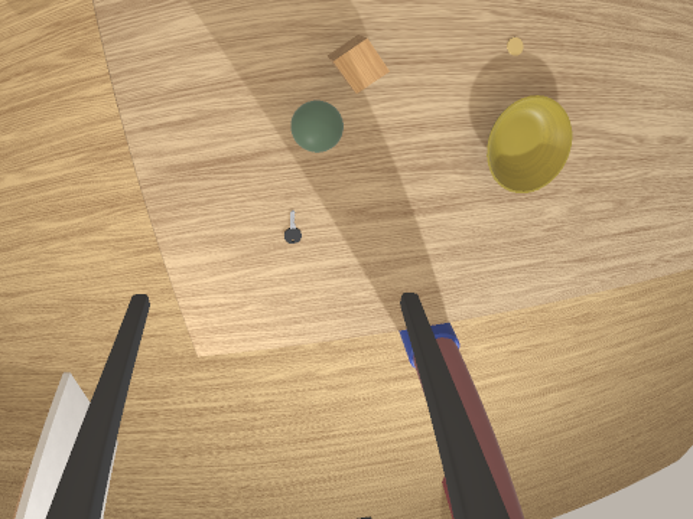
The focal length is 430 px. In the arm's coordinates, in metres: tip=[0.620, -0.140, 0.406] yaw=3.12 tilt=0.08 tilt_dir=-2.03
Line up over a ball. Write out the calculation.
Ball: at (316, 126)
Where the gripper would land: (263, 88)
Error right in the picture ≈ 0.054 m
Error up in the picture ≈ -0.027 m
Picture right, in the arm's axes = (cos(yaw), sin(yaw)) = (cos(3.12), sin(3.12)) = (-1.000, 0.022)
Picture up, in the arm's axes = (-sin(yaw), cos(yaw)) = (-0.022, -1.000)
Move = error right × picture right + error up × picture up = 0.054 × (-1.000, 0.022) + (-0.027) × (-0.022, -1.000) = (-0.053, 0.028) m
Target = tip + move = (0.620, -0.140) + (-0.053, 0.028) = (0.567, -0.112) m
Length of the move = √((-0.053)² + 0.028²) = 0.060 m
Already lined up (within 0.02 m)? 0.060 ≥ 0.02, so no
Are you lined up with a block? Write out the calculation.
Block: at (358, 62)
Where the gripper would land: (263, 88)
Error right in the picture ≈ 0.095 m
Error up in the picture ≈ 0.038 m
Picture right, in the arm's axes = (cos(yaw), sin(yaw)) = (cos(3.12), sin(3.12)) = (-1.000, 0.022)
Picture up, in the arm's axes = (-sin(yaw), cos(yaw)) = (-0.022, -1.000)
Move = error right × picture right + error up × picture up = 0.095 × (-1.000, 0.022) + 0.038 × (-0.022, -1.000) = (-0.096, -0.036) m
Target = tip + move = (0.620, -0.140) + (-0.096, -0.036) = (0.524, -0.176) m
Length of the move = √((-0.096)² + (-0.036)²) = 0.103 m
Lined up (within 0.02 m)? 0.103 ≥ 0.02, so no
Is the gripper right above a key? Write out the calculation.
Key: at (292, 231)
Where the gripper would land: (263, 88)
Error right in the picture ≈ 0.036 m
Error up in the picture ≈ -0.181 m
Picture right, in the arm's axes = (cos(yaw), sin(yaw)) = (cos(3.12), sin(3.12)) = (-1.000, 0.022)
Picture up, in the arm's axes = (-sin(yaw), cos(yaw)) = (-0.022, -1.000)
Move = error right × picture right + error up × picture up = 0.036 × (-1.000, 0.022) + (-0.181) × (-0.022, -1.000) = (-0.032, 0.182) m
Target = tip + move = (0.620, -0.140) + (-0.032, 0.182) = (0.588, 0.042) m
Length of the move = √((-0.032)² + 0.182²) = 0.185 m
Lined up (within 0.02 m)? 0.185 ≥ 0.02, so no
